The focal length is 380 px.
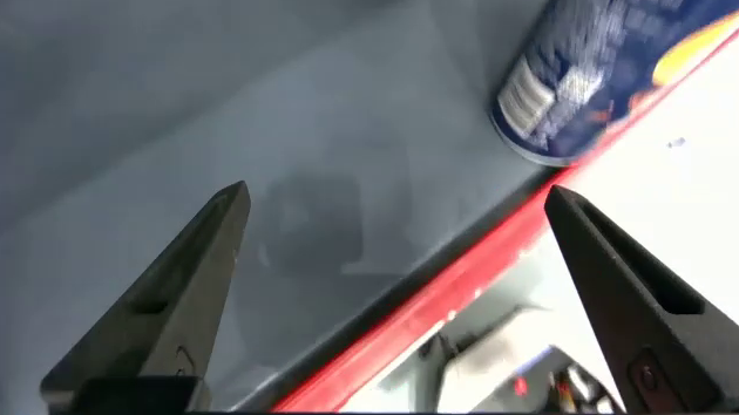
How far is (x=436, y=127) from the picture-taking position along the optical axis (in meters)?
0.217

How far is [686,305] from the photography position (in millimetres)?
83

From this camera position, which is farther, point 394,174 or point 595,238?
point 394,174

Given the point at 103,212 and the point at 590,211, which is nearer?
the point at 590,211

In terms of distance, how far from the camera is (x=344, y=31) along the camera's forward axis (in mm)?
242

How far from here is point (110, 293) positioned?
18.1cm

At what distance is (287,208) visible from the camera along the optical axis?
19.8 centimetres

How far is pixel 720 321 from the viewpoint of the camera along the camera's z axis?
0.077 meters

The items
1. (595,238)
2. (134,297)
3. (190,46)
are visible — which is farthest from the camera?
(190,46)

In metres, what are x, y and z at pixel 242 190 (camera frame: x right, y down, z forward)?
(-0.040, -0.005, 0.121)

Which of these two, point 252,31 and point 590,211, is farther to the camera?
point 252,31

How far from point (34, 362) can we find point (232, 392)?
9.0 centimetres

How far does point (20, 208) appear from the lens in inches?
7.80

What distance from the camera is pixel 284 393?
0.547 ft

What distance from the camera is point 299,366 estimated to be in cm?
16.9

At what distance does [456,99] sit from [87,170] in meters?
0.206

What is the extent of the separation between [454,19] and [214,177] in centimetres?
17.7

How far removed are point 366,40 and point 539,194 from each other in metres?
0.138

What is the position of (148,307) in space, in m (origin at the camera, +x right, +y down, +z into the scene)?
(-0.047, 0.021, 0.082)

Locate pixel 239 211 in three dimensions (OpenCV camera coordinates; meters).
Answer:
(-0.040, 0.001, 0.121)

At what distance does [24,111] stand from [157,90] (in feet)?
0.242

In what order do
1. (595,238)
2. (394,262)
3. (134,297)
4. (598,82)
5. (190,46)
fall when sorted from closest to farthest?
(134,297), (595,238), (598,82), (394,262), (190,46)

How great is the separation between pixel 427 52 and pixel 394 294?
149mm
